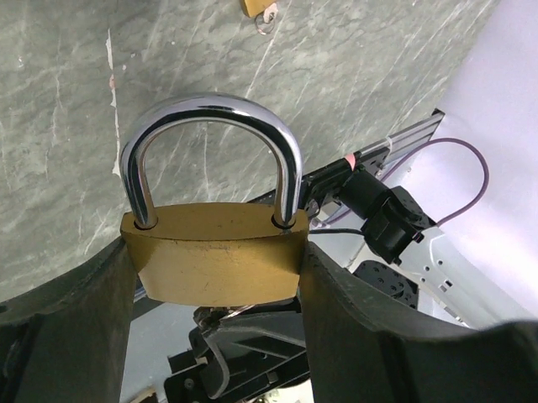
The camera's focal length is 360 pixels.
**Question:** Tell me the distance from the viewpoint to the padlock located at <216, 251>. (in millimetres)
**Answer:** About 120 millimetres.

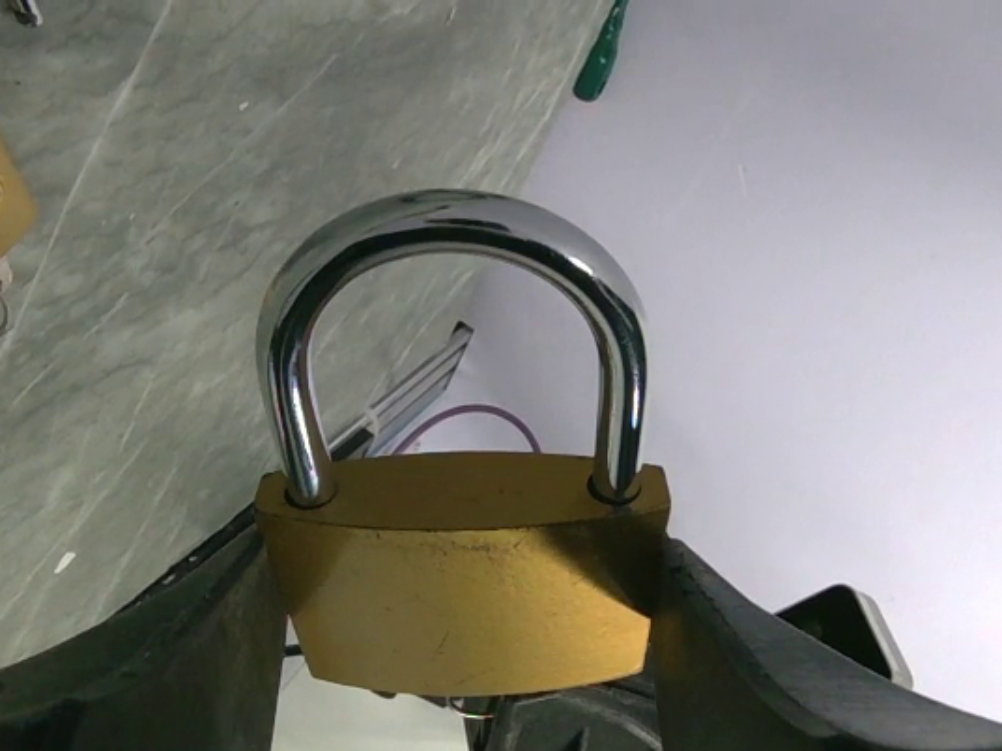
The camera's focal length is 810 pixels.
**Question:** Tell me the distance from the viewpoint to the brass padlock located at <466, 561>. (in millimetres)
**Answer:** About 119 millimetres.

